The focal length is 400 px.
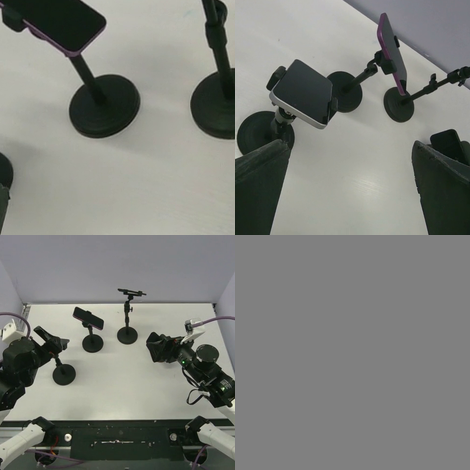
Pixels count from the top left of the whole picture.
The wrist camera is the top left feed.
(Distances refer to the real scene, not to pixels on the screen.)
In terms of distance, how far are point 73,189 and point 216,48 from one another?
0.882 feet

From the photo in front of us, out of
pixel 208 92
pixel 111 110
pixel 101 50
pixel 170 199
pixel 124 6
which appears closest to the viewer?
pixel 170 199

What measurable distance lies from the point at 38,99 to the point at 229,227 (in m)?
0.381

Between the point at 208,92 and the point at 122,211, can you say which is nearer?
the point at 122,211

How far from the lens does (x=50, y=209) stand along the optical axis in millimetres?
553

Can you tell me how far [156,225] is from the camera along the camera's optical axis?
48.9cm

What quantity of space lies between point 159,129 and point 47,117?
19.1 cm

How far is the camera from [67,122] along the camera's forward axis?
0.634 metres

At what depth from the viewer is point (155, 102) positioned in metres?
0.600

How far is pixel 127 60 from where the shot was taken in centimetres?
67.1

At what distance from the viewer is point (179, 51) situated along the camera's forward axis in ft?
2.106

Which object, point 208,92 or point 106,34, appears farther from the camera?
point 106,34

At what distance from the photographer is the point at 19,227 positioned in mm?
552

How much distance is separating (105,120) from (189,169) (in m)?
0.147

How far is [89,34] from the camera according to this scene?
17.84 inches

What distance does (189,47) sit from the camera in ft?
2.100

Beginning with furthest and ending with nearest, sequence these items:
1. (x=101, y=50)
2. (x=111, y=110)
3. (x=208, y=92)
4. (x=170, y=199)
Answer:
(x=101, y=50)
(x=111, y=110)
(x=208, y=92)
(x=170, y=199)

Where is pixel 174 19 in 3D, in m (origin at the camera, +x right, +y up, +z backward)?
(0.098, 0.166, -0.688)

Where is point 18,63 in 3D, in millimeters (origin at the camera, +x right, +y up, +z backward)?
(-184, 101, -761)

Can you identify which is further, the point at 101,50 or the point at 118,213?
the point at 101,50

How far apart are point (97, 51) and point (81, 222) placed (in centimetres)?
30.9

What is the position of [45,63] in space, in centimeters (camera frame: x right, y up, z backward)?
(-13.0, 9.8, -73.5)

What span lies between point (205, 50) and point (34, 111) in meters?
0.293
